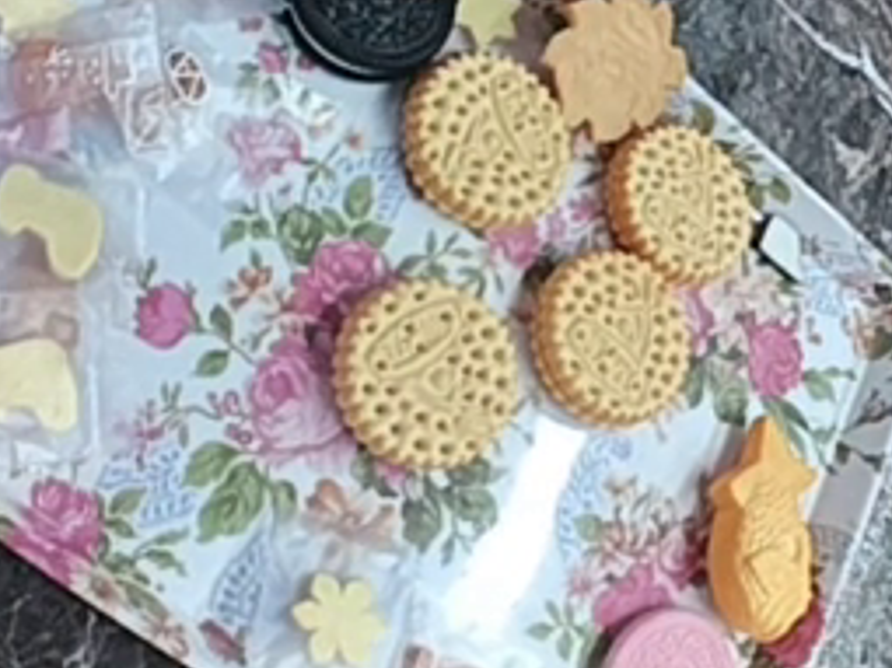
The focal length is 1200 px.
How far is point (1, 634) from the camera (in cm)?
23.0
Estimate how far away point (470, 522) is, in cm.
29.3
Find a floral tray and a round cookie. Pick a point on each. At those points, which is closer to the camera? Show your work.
Floral tray: at (218, 480), depth ~ 26.3 cm
Round cookie: at (610, 316), depth ~ 31.9 cm
Compare the depths: 26.3 < 31.9
Closer to the camera: floral tray
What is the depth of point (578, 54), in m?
0.334
